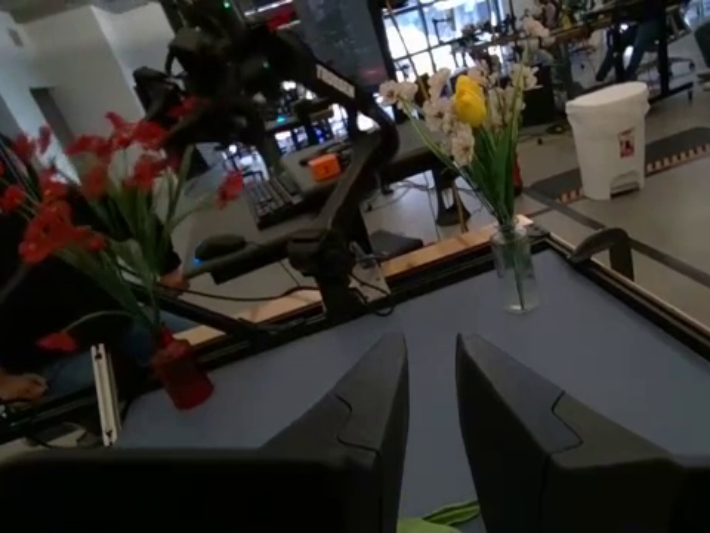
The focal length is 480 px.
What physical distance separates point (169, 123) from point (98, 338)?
1.205 ft

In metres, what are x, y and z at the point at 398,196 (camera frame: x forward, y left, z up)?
(3.776, -0.350, 0.551)

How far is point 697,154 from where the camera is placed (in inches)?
122.91

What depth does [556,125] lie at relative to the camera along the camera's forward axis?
15.730ft

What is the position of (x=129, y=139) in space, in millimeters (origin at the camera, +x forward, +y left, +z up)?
(574, 260, 146)

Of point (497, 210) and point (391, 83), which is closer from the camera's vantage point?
point (391, 83)

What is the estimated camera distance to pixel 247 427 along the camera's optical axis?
63.6cm

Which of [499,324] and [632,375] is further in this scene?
[499,324]

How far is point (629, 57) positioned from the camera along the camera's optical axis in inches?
170.17

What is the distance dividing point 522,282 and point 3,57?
6.096 metres

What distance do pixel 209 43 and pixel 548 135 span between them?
458.9cm

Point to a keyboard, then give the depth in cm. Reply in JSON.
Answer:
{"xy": [274, 194], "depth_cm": 129.0}

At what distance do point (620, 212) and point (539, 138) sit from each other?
208.5 centimetres

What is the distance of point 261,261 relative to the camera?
3.656 feet

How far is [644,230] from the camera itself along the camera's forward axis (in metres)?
2.481

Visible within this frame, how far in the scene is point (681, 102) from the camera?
4.155m

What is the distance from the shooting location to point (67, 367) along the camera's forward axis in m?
0.839

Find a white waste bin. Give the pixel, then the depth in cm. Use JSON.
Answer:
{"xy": [607, 136], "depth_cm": 275.3}

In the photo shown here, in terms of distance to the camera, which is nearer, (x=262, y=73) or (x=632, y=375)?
(x=632, y=375)
